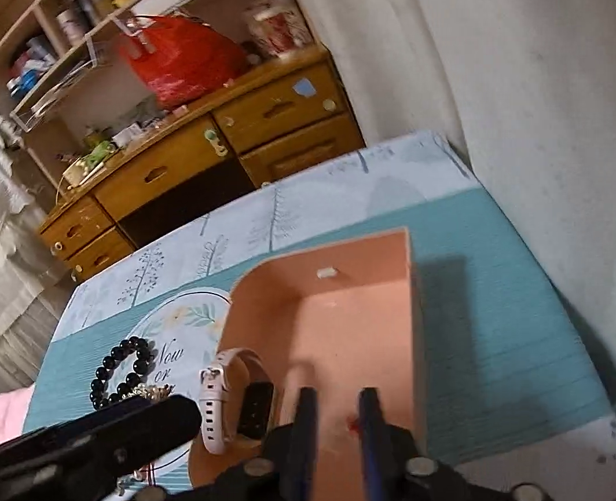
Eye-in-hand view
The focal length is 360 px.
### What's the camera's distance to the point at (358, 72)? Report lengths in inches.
22.0in

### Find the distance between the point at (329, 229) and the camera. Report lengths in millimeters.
348mm

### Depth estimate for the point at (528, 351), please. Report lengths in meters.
0.178m

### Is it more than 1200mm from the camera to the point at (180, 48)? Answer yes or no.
no

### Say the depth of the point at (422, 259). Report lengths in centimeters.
26.9cm

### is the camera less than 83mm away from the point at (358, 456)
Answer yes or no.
no

